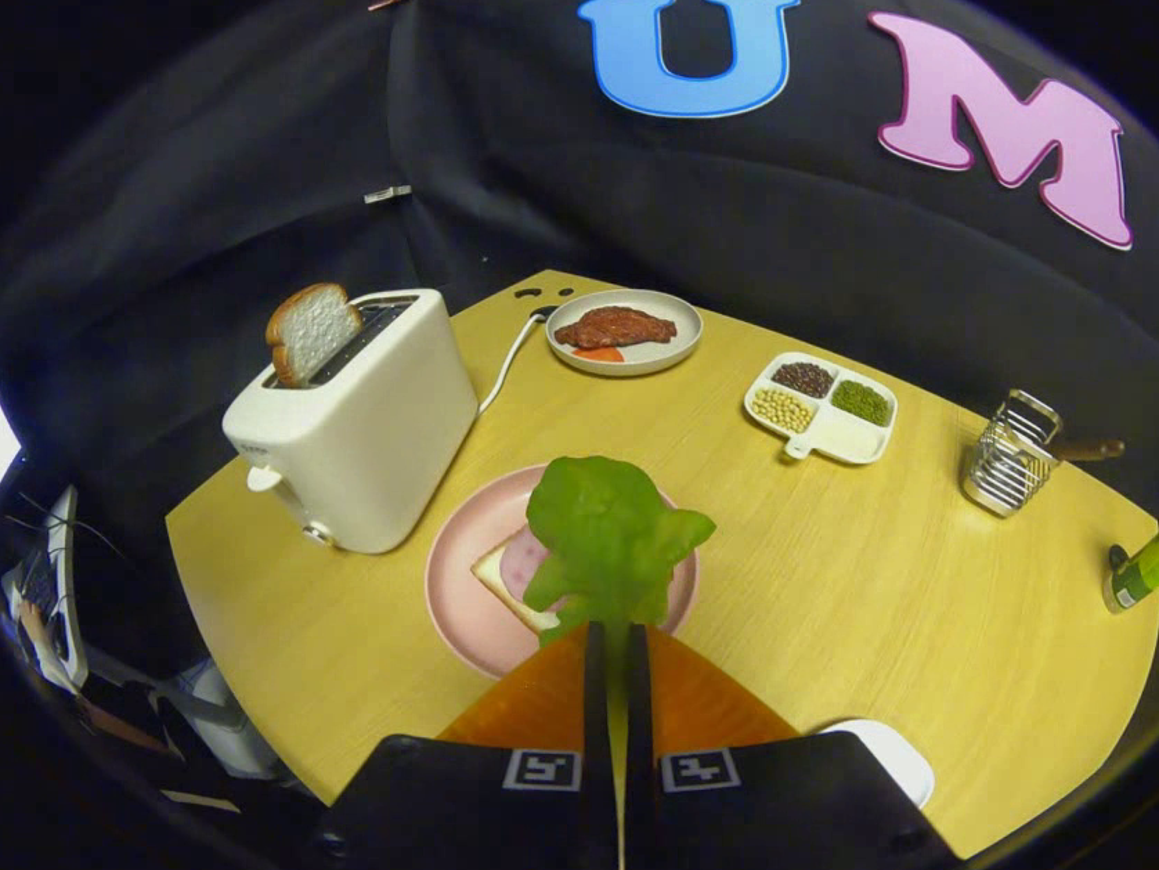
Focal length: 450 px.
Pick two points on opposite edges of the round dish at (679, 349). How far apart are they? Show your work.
True size ≈ 20.2 cm
Edges: (548, 338), (703, 327)
Size in pixels = √((703 - 548)² + (338 - 327)²) = 155 px
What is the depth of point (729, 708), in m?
0.091
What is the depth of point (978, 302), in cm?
39.8
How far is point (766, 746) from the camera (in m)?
0.068
